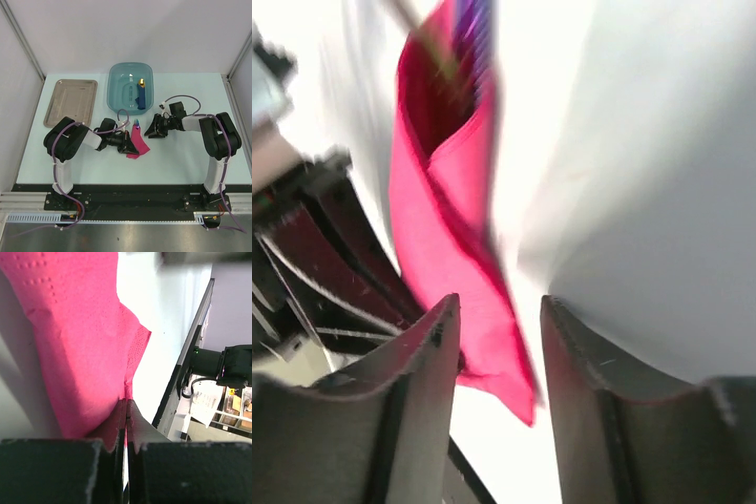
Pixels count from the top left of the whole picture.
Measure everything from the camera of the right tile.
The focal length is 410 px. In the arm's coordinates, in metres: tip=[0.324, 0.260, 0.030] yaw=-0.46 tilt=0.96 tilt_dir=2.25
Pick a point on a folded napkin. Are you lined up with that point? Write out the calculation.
Folded napkin: pixel (451, 220)
Spot straight below the gripper: (532, 286)
Gap right in the picture ≈ -0.029 m
Gap up in the picture ≈ 0.022 m
Picture right, in the arm's axes = (cos(yaw), sin(yaw)) = (cos(-0.46), sin(-0.46)) = (0.896, -0.444)
Picture up, in the arm's axes = (-sin(yaw), cos(yaw)) = (0.444, 0.896)
Move = gap right * picture right + gap up * picture up = -0.029 * (0.896, -0.444) + 0.022 * (0.444, 0.896) = (-0.016, 0.033) m
Goal = tip + move = (0.324, 0.260) + (-0.016, 0.033) = (0.308, 0.293) m
Length of the move = sqrt((-0.016)^2 + 0.033^2) = 0.037 m
Lined up (within 0.02 m)? 0.037 >= 0.02, so no
